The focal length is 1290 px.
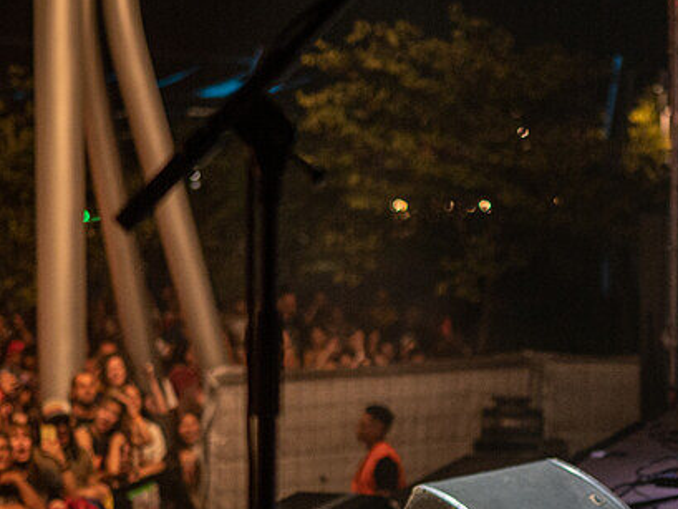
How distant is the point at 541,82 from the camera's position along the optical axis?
68.8 feet

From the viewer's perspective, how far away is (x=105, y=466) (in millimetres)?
8608

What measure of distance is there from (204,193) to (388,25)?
423 centimetres

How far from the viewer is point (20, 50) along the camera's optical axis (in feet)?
131

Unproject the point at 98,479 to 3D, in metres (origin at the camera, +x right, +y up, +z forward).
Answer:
(-1.50, -1.43, 8.37)

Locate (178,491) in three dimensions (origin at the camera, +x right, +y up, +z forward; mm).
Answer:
(-1118, -1677, 9256)

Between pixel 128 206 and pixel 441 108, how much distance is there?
64.9ft

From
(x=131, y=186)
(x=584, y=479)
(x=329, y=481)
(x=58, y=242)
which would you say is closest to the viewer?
(x=584, y=479)

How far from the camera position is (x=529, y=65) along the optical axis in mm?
21166

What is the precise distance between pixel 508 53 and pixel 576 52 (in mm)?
1576

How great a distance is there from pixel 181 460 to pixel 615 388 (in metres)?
6.87

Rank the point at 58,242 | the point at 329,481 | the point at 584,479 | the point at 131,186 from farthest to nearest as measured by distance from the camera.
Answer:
the point at 131,186, the point at 329,481, the point at 58,242, the point at 584,479

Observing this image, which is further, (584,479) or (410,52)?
(410,52)

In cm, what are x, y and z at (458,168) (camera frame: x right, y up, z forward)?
(196, 141, 2103)

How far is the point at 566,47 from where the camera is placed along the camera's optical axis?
22712mm

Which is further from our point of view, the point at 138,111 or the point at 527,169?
the point at 527,169

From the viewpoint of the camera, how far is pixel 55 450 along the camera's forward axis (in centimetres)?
824

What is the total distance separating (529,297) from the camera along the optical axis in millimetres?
21380

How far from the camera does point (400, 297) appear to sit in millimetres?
21540

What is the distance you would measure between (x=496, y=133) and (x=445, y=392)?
650 cm

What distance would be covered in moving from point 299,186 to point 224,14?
675 inches

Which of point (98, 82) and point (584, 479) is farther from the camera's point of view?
point (98, 82)

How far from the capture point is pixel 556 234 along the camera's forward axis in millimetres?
21094
